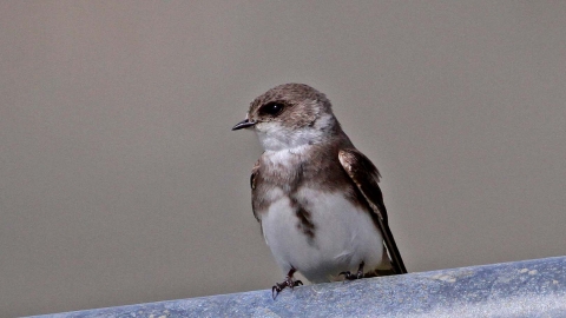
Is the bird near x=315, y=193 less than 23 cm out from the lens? nope
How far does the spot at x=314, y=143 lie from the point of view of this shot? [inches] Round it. around 22 in
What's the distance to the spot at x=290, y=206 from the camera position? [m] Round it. around 0.54 m
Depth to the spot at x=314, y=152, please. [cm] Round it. around 55 cm
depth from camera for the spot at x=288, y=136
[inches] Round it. around 22 in
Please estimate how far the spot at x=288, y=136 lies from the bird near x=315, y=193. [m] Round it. around 0.03 m
